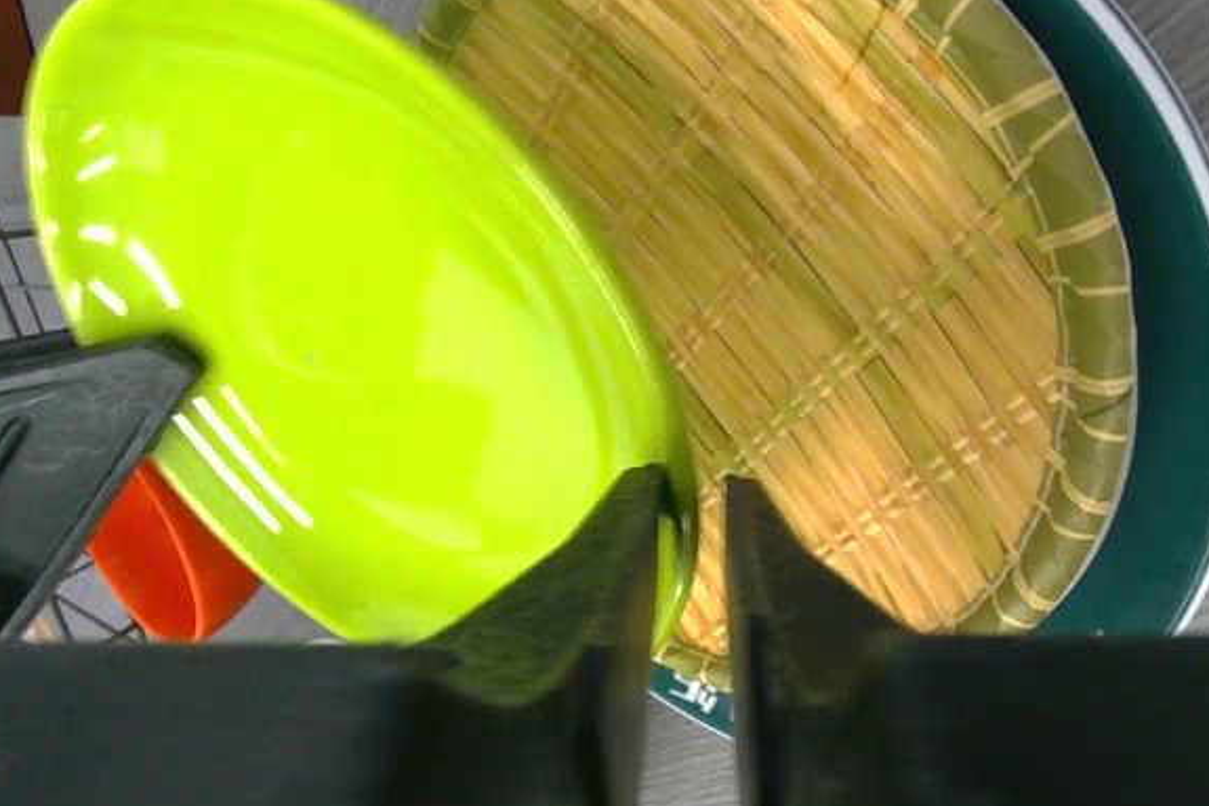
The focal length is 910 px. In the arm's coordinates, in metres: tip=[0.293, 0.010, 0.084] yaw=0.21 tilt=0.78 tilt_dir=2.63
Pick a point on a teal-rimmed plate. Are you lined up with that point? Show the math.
Teal-rimmed plate: pixel (1142, 588)
Spot straight below the gripper: (832, 396)
Gap right in the picture ≈ 0.064 m
Gap up in the picture ≈ -0.018 m
Picture right, in the arm's axes = (cos(yaw), sin(yaw)) = (cos(0.21), sin(0.21)) = (0.978, 0.208)
Picture up, in the arm's axes = (-sin(yaw), cos(yaw)) = (-0.208, 0.978)
Move = gap right × picture right + gap up × picture up = 0.064 × (0.978, 0.208) + (-0.018) × (-0.208, 0.978) = (0.066, -0.004) m
Target = tip + move = (0.293, 0.010) + (0.066, -0.004) = (0.359, 0.006) m
Distance to move = √(0.066² + (-0.004)²) = 0.066 m
Lined up (within 0.02 m)? 0.066 ≥ 0.02, so no
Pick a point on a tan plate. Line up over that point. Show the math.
Tan plate: pixel (776, 87)
Spot straight below the gripper: (832, 396)
Gap right in the picture ≈ -0.013 m
Gap up in the picture ≈ 0.060 m
Picture right, in the arm's axes = (cos(yaw), sin(yaw)) = (cos(0.21), sin(0.21)) = (0.978, 0.208)
Picture up, in the arm's axes = (-sin(yaw), cos(yaw)) = (-0.208, 0.978)
Move = gap right × picture right + gap up × picture up = -0.013 × (0.978, 0.208) + 0.060 × (-0.208, 0.978) = (-0.025, 0.056) m
Target = tip + move = (0.293, 0.010) + (-0.025, 0.056) = (0.268, 0.066) m
Distance to move = √((-0.025)² + 0.056²) = 0.061 m
Lined up before the move (within 0.02 m)? 0.061 ≥ 0.02, so no
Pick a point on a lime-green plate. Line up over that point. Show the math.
Lime-green plate: pixel (301, 215)
Spot straight below the gripper: (832, 396)
Gap right in the picture ≈ -0.081 m
Gap up in the picture ≈ 0.038 m
Picture right, in the arm's axes = (cos(yaw), sin(yaw)) = (cos(0.21), sin(0.21)) = (0.978, 0.208)
Picture up, in the arm's axes = (-sin(yaw), cos(yaw)) = (-0.208, 0.978)
Move = gap right × picture right + gap up × picture up = -0.081 × (0.978, 0.208) + 0.038 × (-0.208, 0.978) = (-0.087, 0.020) m
Target = tip + move = (0.293, 0.010) + (-0.087, 0.020) = (0.206, 0.030) m
Distance to move = √((-0.087)² + 0.020²) = 0.089 m
Lined up before the move (within 0.02 m)? 0.089 ≥ 0.02, so no
